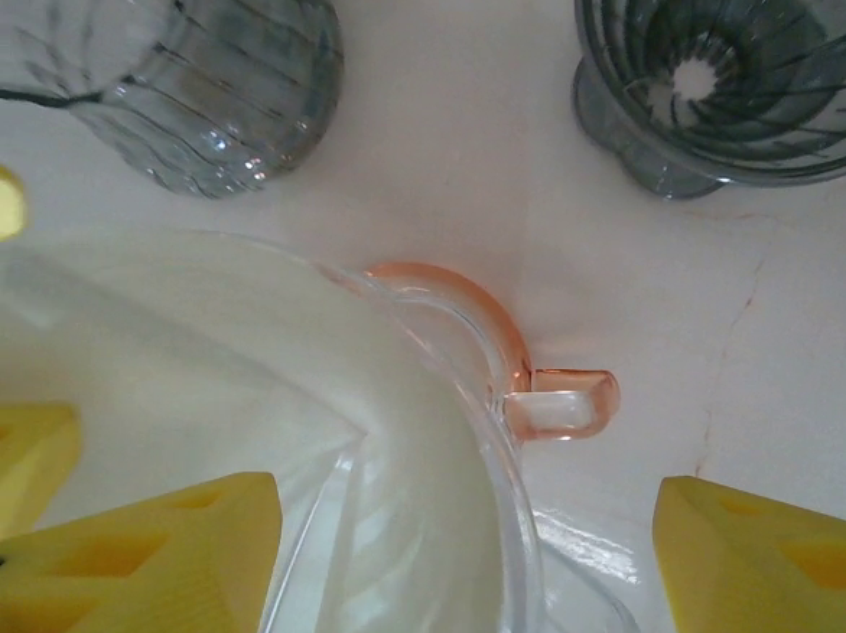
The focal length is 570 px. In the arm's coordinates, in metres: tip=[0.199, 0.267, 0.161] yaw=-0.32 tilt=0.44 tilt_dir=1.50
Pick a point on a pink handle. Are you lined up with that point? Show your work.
Pink handle: pixel (556, 401)
Going straight down, the gripper lands at: (504, 368)
Error right in the picture ≈ 0.018 m
Error up in the picture ≈ 0.000 m
Picture right, in the arm's axes = (cos(yaw), sin(yaw)) = (cos(-0.32), sin(-0.32)) = (0.949, -0.315)
Picture up, in the arm's axes = (-sin(yaw), cos(yaw)) = (0.315, 0.949)
Move = error right × picture right + error up × picture up = 0.018 × (0.949, -0.315) + 0.000 × (0.315, 0.949) = (0.017, -0.006) m
New position = tip + move = (0.199, 0.267) + (0.017, -0.006) = (0.216, 0.261) m
Distance to move = √(0.017² + (-0.006)²) = 0.018 m
Lined up (within 0.02 m)? 0.018 < 0.02, so yes
